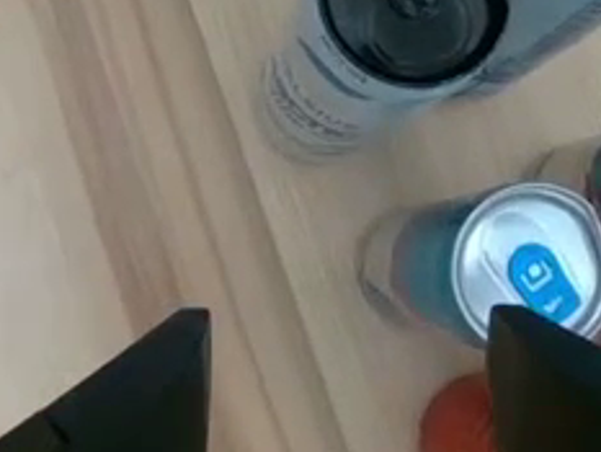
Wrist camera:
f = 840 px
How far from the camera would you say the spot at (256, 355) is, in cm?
As far as I can tell, the spot at (256, 355) is 41.5 centimeters from the camera.
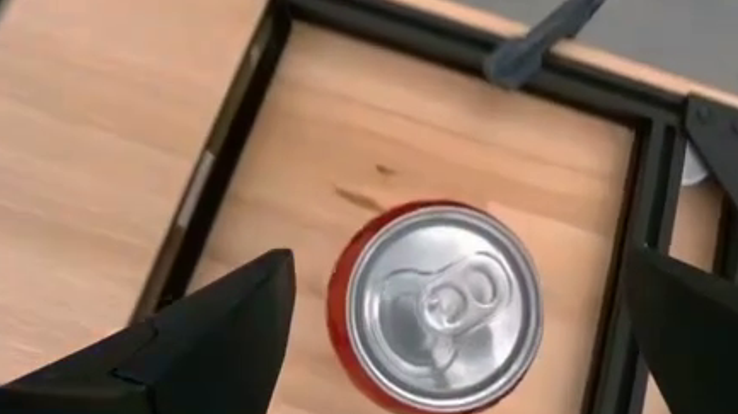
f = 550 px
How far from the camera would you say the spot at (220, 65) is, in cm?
As far as I can tell, the spot at (220, 65) is 24.2 centimeters from the camera.
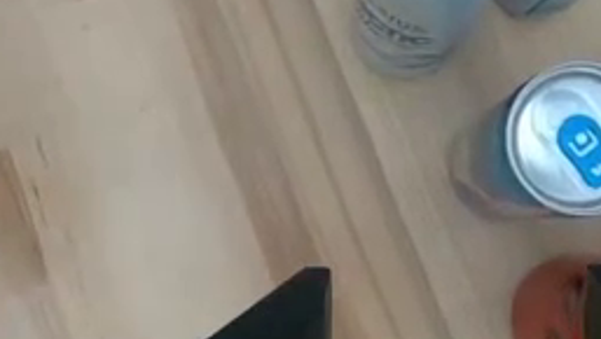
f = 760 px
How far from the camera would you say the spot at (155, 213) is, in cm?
As far as I can tell, the spot at (155, 213) is 42.7 centimeters from the camera.
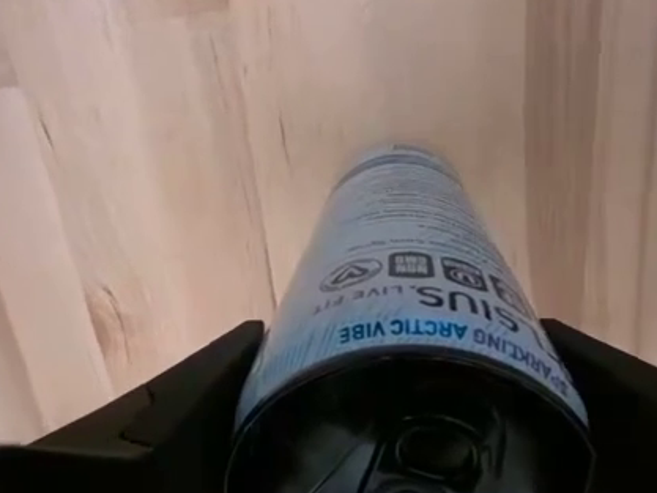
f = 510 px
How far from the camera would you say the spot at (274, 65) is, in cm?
As far as I can tell, the spot at (274, 65) is 20.2 centimeters from the camera.
